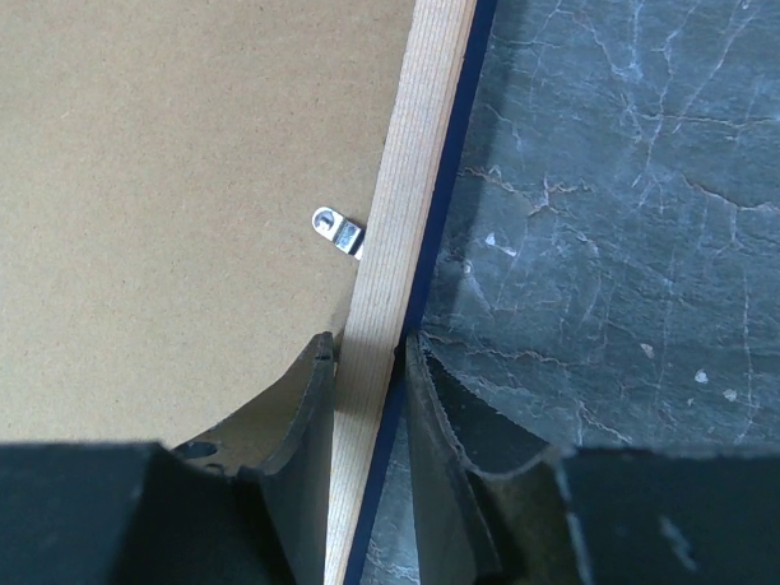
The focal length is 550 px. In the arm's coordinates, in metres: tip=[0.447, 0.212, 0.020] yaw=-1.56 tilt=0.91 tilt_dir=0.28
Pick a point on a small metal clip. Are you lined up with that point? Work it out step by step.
Small metal clip: at (343, 233)
Going straight down, the gripper lands at: (380, 341)
Offset right in the image ≈ -0.008 m
Offset up in the image ≈ 0.030 m
Image right, in the arm's axes = (cos(yaw), sin(yaw)) = (cos(-1.56), sin(-1.56)) = (0.011, -1.000)
Image up, in the arm's axes = (-sin(yaw), cos(yaw)) = (1.000, 0.011)
Move = offset right × image right + offset up × image up = -0.008 × (0.011, -1.000) + 0.030 × (1.000, 0.011) = (0.030, 0.008) m
New position = tip + move = (0.447, 0.212) + (0.030, 0.008) = (0.477, 0.220) m
Distance to move = √(0.030² + 0.008²) = 0.031 m
Lined up (within 0.02 m)? 0.031 ≥ 0.02, so no
